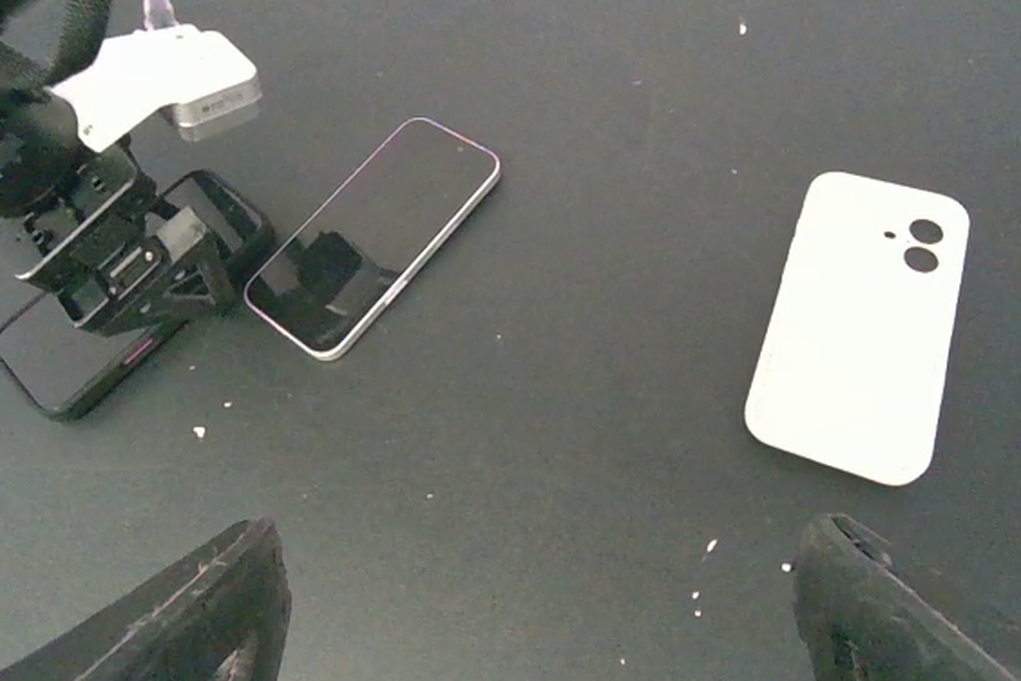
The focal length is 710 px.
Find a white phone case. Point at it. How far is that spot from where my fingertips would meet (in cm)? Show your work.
Where the fingertips would meet: at (541, 555), depth ≈ 9.6 cm
White phone case: at (858, 325), depth ≈ 32.9 cm
Forward = object depth - fingertip depth = 32.9 - 9.6 = 23.3 cm
Right of the fingertips ≈ 15.5 cm
Down from the fingertips ≈ -2.5 cm
Distance = √(forward² + right² + down²) = √(23.3² + 15.5² + (-2.5)²) = 28.1 cm
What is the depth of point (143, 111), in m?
0.290
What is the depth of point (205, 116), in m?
0.311
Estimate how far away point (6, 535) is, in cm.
33.2
